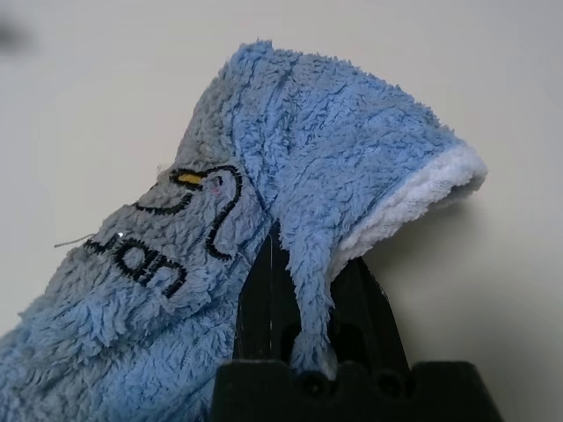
[request] In three-dimensional space, how far apart are the spot at x=233, y=74 and the white hem near x=413, y=197, in centimeters?
[reply] 7.9 centimeters
[request] What is the distance between the camera and the spot at x=179, y=323, in centimeters?
[reply] 10.0 centimeters
[request] Along the viewing direction, how far away is the spot at x=100, y=294, in centimeters?
[reply] 9.2 centimeters
[request] Looking at this photo, is the white hem near x=413, y=197 farther from the camera than the spot at x=233, y=74? (Y/N)
[reply] N
[request] what's the real distance the spot at x=211, y=291 to the spot at x=100, y=294
Answer in centimeters.
[reply] 2.9 centimeters
